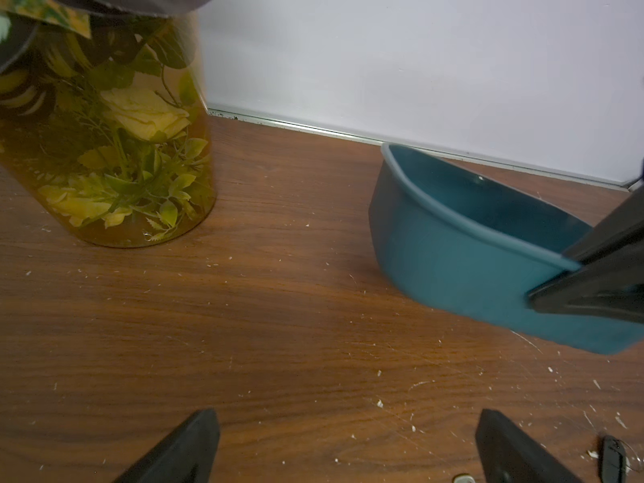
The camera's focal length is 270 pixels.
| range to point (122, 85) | 18.2 cm |
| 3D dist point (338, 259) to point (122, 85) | 21.5 cm |
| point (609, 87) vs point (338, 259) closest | point (338, 259) |
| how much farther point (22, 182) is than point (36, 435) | 3.8 cm |
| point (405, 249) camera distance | 16.6 cm |
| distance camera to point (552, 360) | 27.8 cm |
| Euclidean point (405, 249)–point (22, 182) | 27.8 cm |
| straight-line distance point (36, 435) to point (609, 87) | 76.3 cm |
